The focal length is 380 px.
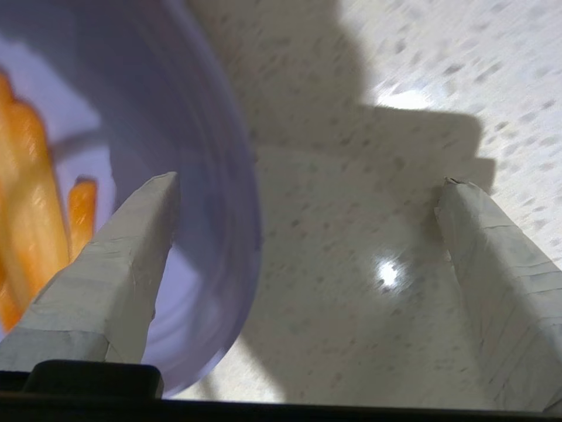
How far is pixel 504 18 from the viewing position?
10.1 centimetres

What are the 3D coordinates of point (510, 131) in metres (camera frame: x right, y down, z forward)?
(0.069, -0.024, 0.114)

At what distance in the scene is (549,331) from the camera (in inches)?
2.88

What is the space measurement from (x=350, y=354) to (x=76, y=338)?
12.6cm

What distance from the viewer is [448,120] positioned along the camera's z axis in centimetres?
11.5

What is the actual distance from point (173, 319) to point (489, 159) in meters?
0.134

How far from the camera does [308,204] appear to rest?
0.135 metres

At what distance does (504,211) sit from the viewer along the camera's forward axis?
0.126m

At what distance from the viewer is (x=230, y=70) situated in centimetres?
11.6

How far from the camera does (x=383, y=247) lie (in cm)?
13.9

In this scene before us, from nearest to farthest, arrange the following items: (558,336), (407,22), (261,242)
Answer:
(558,336) → (407,22) → (261,242)

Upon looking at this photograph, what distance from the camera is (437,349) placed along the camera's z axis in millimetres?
157

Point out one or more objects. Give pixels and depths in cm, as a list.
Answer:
- speckled worktop (367, 245): 13.9 cm
- lavender plate (180, 117): 12.5 cm

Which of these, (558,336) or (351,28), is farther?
(351,28)

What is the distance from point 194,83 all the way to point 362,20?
0.054 m

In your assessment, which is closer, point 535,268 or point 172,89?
point 535,268

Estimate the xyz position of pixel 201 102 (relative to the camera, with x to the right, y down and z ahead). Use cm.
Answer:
(-2.6, -3.5, 12.3)

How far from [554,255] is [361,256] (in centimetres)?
6.6
